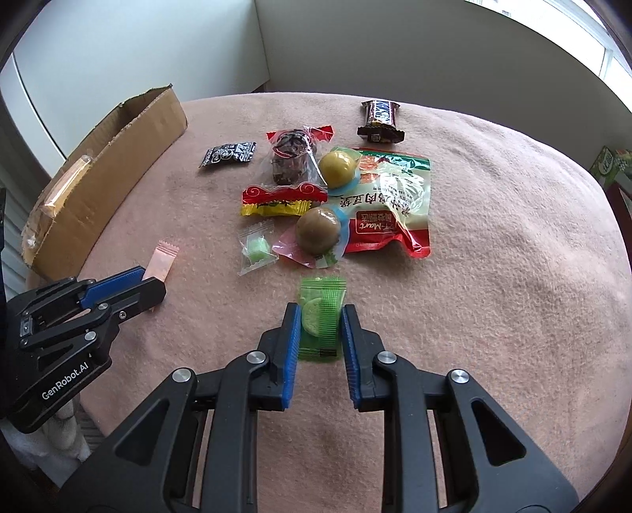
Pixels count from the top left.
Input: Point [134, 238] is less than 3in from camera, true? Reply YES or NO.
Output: NO.
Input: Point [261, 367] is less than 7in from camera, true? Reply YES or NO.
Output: YES.
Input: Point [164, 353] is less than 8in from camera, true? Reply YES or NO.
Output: YES.
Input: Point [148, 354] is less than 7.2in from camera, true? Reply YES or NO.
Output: YES.
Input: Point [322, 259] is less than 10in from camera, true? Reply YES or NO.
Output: YES.
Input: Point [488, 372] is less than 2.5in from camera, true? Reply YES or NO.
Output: NO.
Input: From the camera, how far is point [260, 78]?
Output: Approximately 23.5in.
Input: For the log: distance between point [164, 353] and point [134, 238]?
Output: Approximately 4.5in.
